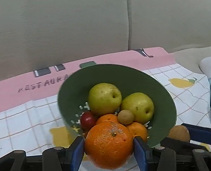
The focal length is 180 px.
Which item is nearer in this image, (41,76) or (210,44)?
(41,76)

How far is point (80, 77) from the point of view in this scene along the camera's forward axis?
33.4 centimetres

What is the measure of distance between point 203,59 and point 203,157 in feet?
1.909

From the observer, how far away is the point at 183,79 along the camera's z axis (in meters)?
0.490

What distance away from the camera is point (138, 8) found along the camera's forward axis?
0.555 meters

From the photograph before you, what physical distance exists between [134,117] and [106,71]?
109 mm

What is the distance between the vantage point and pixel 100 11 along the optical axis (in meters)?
0.501

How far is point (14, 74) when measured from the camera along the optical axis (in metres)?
0.442

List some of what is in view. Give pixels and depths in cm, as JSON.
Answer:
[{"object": "fruit-filled green bowl", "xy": [163, 95], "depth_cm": 32.7}]

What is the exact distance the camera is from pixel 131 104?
1.048ft

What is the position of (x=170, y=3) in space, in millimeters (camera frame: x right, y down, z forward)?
(242, -312, 605)

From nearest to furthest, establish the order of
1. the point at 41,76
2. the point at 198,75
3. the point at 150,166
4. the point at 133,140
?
the point at 150,166
the point at 133,140
the point at 41,76
the point at 198,75

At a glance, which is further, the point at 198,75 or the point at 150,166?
the point at 198,75

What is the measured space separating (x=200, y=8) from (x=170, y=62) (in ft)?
1.220

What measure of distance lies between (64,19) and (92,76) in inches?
8.37

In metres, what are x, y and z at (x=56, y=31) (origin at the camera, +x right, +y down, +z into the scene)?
(-0.130, -0.147, 0.462)

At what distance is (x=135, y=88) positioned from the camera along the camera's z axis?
0.372 meters

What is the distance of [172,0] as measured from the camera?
605 mm
